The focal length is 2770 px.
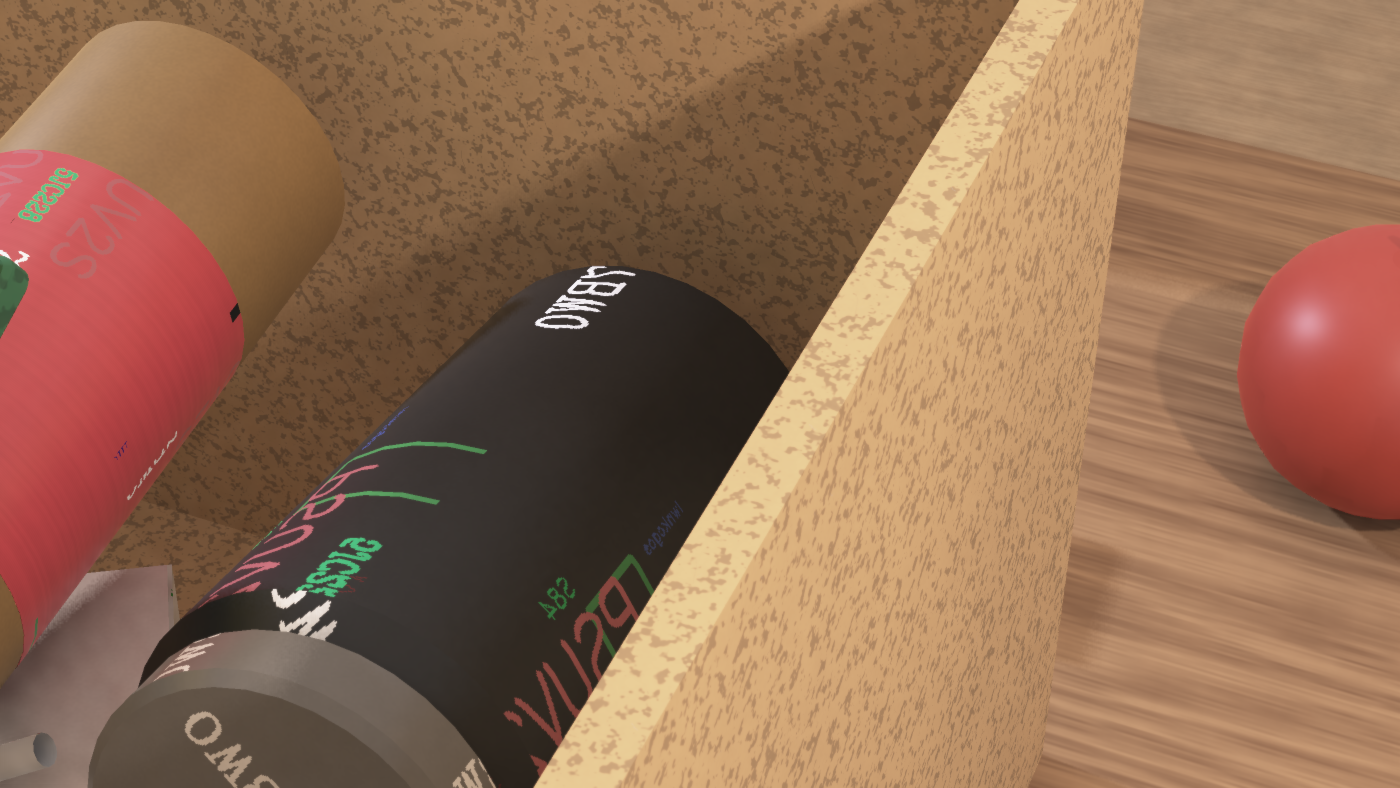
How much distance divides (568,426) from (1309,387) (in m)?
0.235

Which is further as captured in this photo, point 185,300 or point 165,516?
point 165,516

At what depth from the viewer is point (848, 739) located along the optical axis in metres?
0.410

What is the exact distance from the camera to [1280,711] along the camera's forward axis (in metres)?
0.617

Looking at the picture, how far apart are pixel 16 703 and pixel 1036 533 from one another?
18.9 centimetres

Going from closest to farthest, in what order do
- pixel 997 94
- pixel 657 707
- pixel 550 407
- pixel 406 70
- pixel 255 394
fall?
pixel 657 707
pixel 997 94
pixel 550 407
pixel 406 70
pixel 255 394

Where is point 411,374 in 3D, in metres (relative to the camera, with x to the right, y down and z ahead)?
(-0.062, -0.004, 0.600)

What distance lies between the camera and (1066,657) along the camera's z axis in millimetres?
629

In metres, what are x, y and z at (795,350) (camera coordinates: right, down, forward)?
(0.019, -0.009, 0.552)

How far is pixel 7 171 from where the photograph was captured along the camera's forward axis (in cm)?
48.9

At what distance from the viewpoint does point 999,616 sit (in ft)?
1.666

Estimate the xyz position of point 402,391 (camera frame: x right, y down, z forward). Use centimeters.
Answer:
(-6.5, -0.1, 60.4)

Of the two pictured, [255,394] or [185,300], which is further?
[255,394]

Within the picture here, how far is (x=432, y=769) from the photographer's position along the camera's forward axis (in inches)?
15.62

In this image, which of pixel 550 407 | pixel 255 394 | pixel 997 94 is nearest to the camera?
pixel 997 94

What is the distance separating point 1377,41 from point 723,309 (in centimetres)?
208.2

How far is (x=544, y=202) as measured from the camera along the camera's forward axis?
0.555m

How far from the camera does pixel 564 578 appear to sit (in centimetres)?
43.4

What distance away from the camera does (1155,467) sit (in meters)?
0.681

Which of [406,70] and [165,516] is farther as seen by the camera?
[165,516]

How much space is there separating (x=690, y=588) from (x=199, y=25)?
0.274m

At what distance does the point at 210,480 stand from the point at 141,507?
0.077 ft
